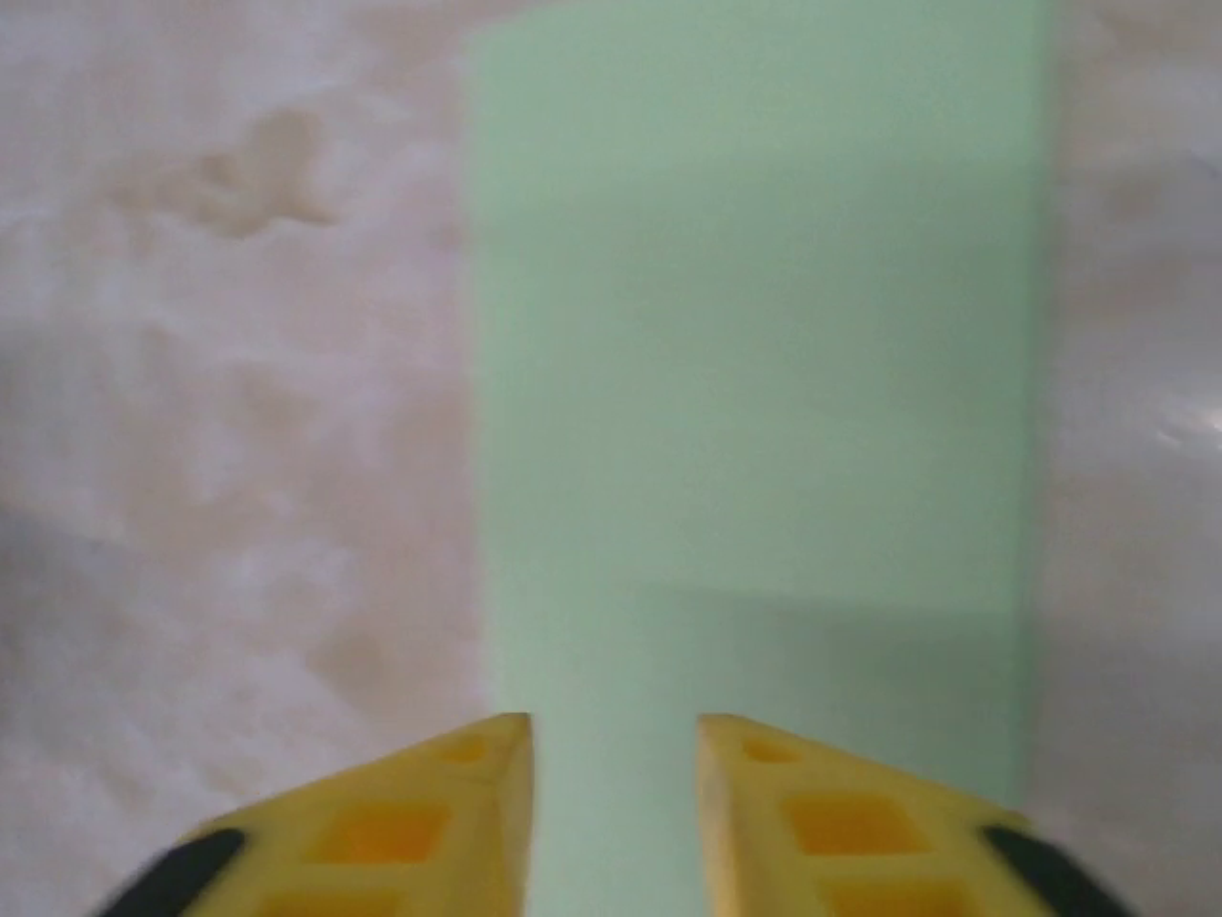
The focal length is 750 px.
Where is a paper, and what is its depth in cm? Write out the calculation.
Pixel: (764, 344)
Endpoints: (478, 458), (1030, 458)
Size in pixels = 1030 − 478 = 552 px
Physical size ≈ 9.8 cm
Depth = focal length × physical size ÷ size in pixels = 750 × 9.8 ÷ 552 = 13.3 cm
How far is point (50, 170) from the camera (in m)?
0.211
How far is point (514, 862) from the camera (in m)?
0.078
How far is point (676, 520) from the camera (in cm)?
13.4
